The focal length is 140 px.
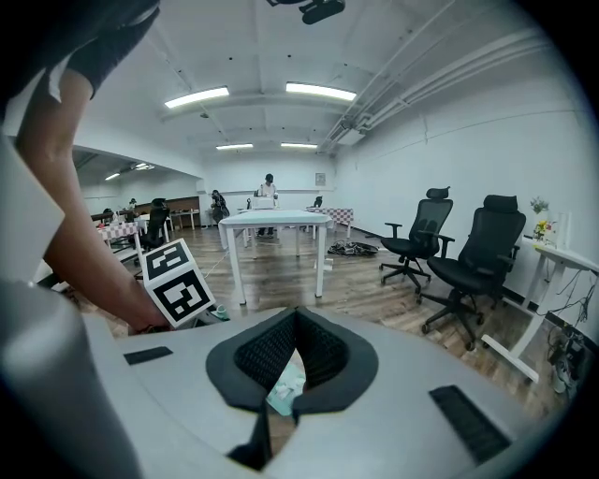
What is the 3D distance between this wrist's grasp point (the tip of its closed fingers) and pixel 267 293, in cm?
135.3

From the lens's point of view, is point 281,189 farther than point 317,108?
Yes

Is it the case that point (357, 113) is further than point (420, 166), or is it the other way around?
point (357, 113)

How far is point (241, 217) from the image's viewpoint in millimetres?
1098

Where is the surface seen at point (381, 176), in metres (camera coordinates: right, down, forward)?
(2.080, -1.519, 3.074)

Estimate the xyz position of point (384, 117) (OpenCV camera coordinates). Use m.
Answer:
(1.754, -2.440, 2.095)

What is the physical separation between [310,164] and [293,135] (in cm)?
138.2

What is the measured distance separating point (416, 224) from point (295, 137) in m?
4.69

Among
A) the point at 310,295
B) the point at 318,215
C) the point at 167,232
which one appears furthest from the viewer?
the point at 167,232

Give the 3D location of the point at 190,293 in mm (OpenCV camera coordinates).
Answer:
(-126, 66, 137)

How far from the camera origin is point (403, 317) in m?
0.88

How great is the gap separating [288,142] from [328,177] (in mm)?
2238

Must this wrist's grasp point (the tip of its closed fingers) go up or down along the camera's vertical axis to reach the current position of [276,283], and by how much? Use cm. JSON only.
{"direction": "down", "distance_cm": 46.0}

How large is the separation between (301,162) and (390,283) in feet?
17.64

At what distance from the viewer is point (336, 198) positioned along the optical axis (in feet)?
18.45

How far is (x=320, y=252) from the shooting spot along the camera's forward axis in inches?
45.11

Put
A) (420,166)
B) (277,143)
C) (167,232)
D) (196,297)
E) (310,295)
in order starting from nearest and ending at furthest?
(196,297) < (310,295) < (420,166) < (167,232) < (277,143)

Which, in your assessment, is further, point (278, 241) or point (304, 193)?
point (304, 193)

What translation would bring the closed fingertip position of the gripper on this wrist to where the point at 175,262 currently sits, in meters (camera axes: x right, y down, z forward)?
(-0.136, -0.023, 0.027)

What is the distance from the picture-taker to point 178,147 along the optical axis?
128.54 inches

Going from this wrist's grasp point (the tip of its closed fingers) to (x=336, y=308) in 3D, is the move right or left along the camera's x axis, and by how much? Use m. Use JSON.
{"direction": "right", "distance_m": 0.329}

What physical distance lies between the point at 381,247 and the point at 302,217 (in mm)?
2319

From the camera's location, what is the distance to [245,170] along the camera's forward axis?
513.2 cm

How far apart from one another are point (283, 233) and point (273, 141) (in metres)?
3.52

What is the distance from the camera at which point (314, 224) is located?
1.07 meters

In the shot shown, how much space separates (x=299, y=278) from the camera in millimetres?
1608

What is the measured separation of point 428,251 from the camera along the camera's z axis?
1140 mm
